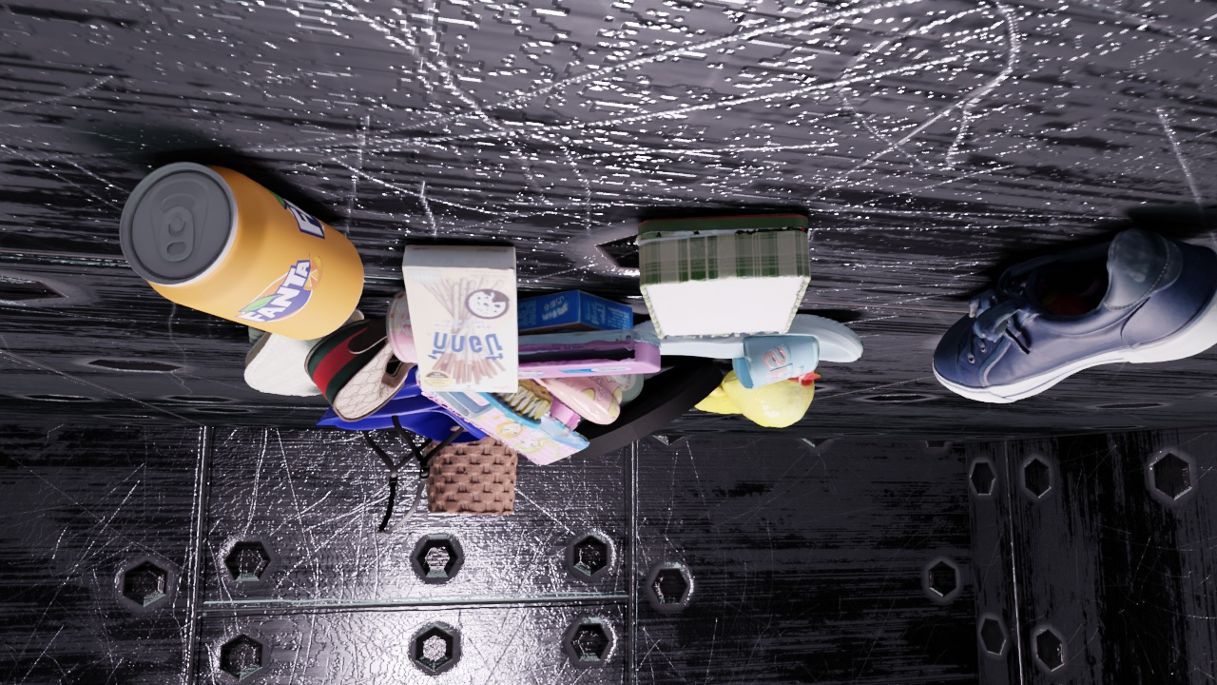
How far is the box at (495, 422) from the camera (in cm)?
101.8
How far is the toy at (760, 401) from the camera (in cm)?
122.4
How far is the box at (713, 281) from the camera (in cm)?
65.5
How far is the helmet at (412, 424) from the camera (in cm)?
106.3
